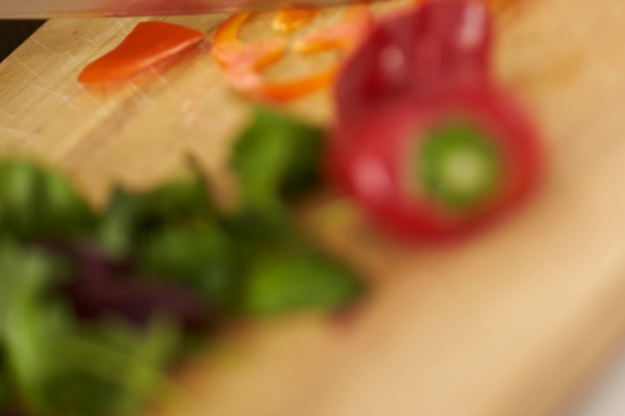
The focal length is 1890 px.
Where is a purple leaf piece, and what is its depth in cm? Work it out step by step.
Location: (129, 292)
Opposite edges: (72, 275), (210, 319)
Size in pixels = sqrt((210 - 72)^2 + (319 - 275)^2) = 145 px
Real size: about 4.2 cm
Depth = focal length * real size / size in pixels = 1890 * 4.2 / 145 = 54.7 cm
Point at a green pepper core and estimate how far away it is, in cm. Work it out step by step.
Location: (459, 166)
Opposite edges: (444, 124), (475, 205)
Size in pixels = sqrt((475 - 444)^2 + (205 - 124)^2) = 87 px
Real size: about 2.5 cm
Depth = focal length * real size / size in pixels = 1890 * 2.5 / 87 = 54.3 cm
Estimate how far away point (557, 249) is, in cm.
55.5
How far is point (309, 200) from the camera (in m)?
0.60
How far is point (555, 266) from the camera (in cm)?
54.9
